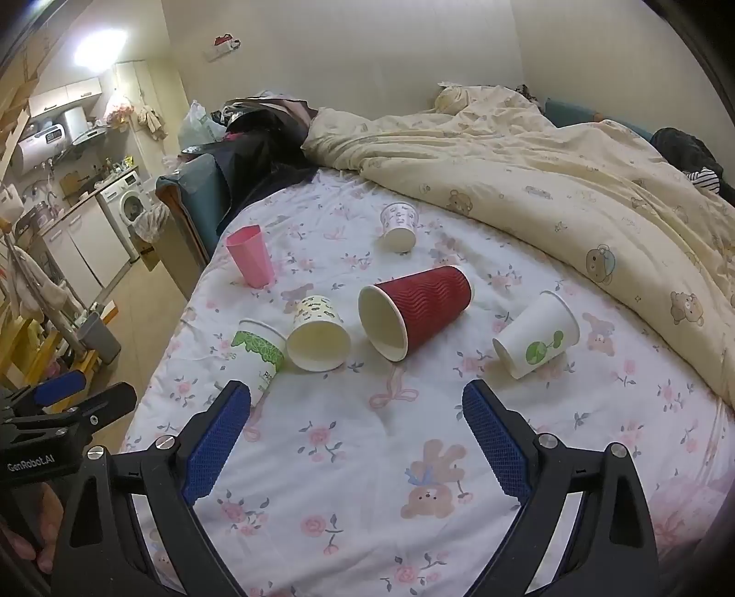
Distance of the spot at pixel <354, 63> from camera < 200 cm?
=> yes
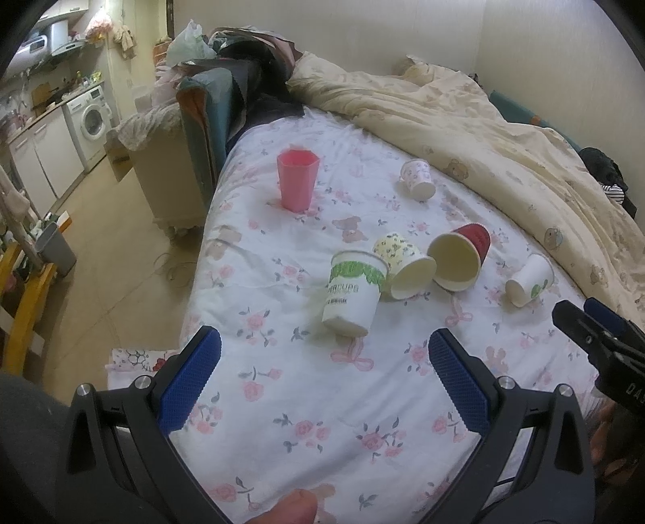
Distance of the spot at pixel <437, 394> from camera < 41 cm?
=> yes
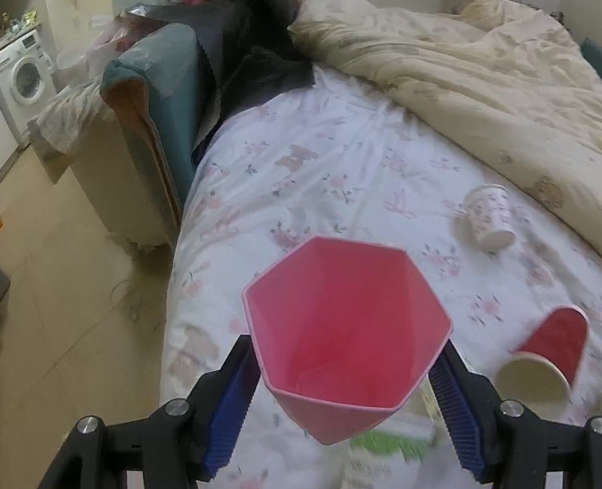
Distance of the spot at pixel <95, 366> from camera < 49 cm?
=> no
